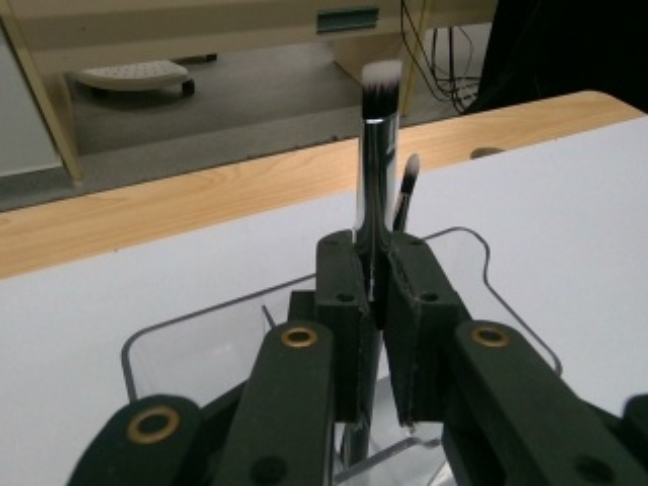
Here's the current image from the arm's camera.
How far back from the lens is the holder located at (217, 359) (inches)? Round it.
10 in.
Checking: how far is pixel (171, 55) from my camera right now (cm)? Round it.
121 cm.
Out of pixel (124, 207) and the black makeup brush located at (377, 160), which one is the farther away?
Pixel (124, 207).
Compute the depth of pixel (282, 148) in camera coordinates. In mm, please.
1487 mm.
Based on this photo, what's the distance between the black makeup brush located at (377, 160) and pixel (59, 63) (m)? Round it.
1.30 m.
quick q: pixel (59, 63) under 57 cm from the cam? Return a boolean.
False
